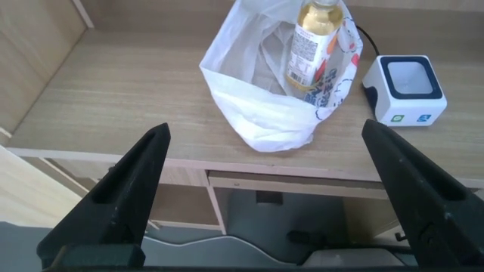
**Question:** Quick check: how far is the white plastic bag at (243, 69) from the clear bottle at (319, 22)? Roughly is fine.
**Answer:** ~16 centimetres

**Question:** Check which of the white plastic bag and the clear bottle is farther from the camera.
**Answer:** Probably the white plastic bag.

